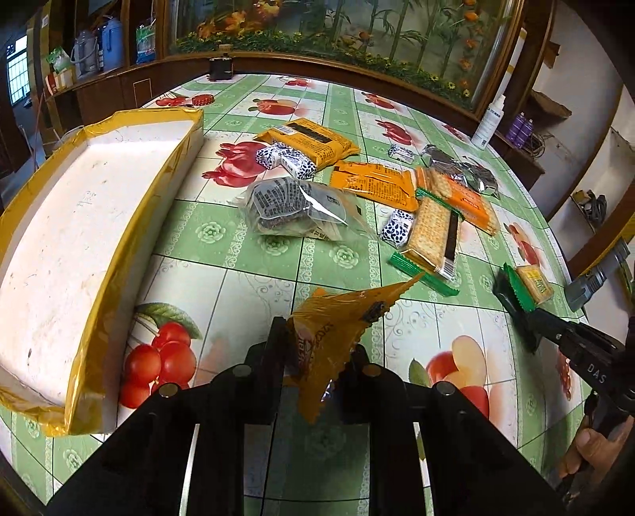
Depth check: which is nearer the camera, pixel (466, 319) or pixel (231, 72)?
Pixel (466, 319)

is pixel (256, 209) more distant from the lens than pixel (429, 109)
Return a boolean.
False

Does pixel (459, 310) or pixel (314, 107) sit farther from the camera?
Pixel (314, 107)

